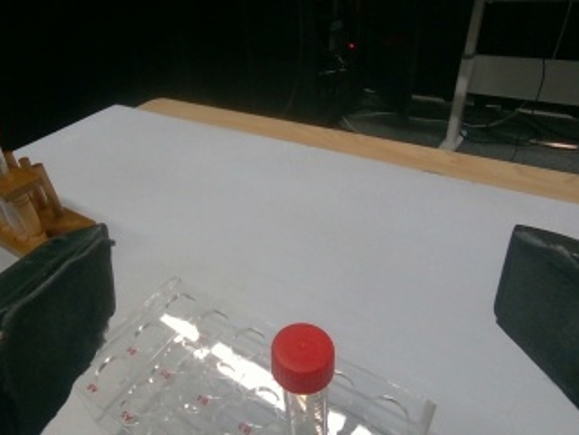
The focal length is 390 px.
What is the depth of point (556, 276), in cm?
7.1
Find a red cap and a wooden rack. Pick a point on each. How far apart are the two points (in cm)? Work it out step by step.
Red cap: at (303, 345), depth ~ 12.9 cm
Wooden rack: at (22, 189), depth ~ 32.3 cm
Difference across the image ~ 22.2 cm
Depth difference = 32.3 - 12.9 = 19.4 cm
Total distance = sqrt(difference across the image**2 + depth difference**2) = sqrt(22.2**2 + 19.4**2) = 29.5 cm
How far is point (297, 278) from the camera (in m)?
0.328
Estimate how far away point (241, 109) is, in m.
1.755
